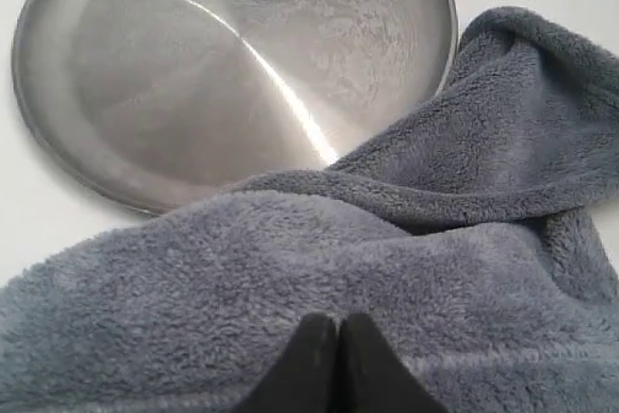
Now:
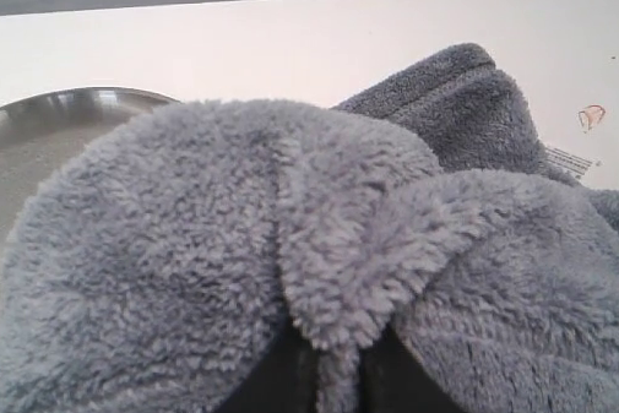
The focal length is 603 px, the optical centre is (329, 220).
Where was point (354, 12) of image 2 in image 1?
out of view
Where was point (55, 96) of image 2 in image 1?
out of view
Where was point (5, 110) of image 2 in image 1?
out of view
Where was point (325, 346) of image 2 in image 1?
moved
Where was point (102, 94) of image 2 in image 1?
out of view
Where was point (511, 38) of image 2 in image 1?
out of view
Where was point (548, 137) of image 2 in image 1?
out of view
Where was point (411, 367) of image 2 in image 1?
on the gripper
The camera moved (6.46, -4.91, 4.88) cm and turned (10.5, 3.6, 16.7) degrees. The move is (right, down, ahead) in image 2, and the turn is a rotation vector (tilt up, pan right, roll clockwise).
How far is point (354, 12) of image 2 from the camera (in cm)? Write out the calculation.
Same point in image 1: out of view, so can't triangulate
Depth: about 43.0 cm
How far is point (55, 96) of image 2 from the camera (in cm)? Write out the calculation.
Same point in image 1: out of view, so can't triangulate
Depth: about 39.3 cm
